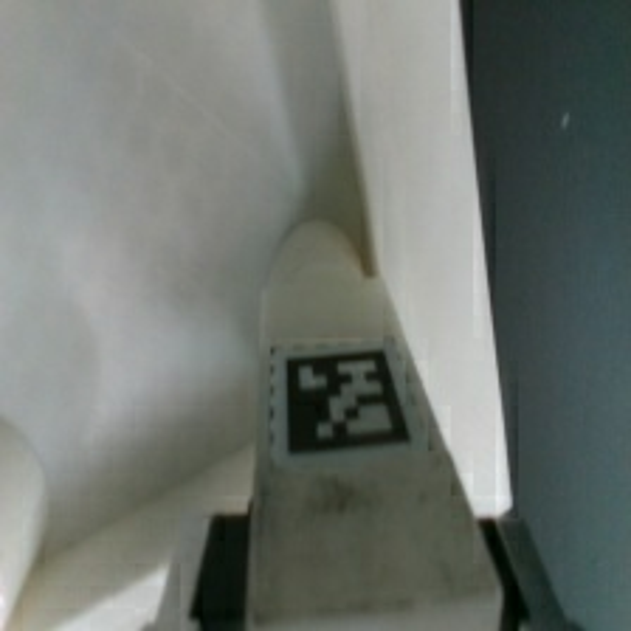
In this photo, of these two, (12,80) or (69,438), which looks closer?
(12,80)

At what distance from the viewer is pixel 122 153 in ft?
0.435

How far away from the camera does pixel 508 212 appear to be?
144 mm

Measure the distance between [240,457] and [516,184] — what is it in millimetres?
104

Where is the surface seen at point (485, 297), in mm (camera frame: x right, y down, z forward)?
(44, -2, 119)

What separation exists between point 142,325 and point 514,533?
0.114 metres

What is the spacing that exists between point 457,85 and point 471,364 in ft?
0.141

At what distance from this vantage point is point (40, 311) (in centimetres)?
14.1

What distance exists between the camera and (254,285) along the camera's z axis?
5.63 inches

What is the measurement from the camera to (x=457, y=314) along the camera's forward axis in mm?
120

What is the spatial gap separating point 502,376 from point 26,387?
0.525 feet

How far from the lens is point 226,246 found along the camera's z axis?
14.0 cm

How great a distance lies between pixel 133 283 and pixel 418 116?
0.091 m

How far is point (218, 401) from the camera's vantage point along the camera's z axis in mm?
150

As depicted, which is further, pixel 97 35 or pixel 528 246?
pixel 528 246

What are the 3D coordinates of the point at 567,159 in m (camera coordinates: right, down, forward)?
(0.079, -0.027, 0.142)

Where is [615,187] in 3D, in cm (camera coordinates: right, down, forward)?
(9.6, -2.3, 14.5)

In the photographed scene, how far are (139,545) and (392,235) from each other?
0.098m

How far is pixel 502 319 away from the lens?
0.152 meters

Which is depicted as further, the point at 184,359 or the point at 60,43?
the point at 184,359

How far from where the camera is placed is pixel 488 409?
12.7 centimetres
